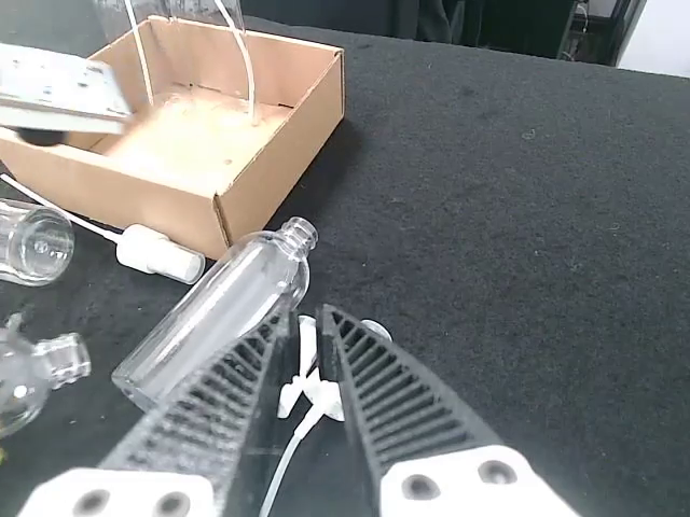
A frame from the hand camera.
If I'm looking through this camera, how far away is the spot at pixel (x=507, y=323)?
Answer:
8.6 in.
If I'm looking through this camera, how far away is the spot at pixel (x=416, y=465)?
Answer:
3.1 in.
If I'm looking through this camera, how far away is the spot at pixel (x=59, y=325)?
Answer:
8.9 in.
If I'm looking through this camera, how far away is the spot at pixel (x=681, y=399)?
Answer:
7.6 in.
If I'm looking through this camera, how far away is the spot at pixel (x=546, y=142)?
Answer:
11.7 in.
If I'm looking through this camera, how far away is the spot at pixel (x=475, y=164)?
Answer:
11.3 in.
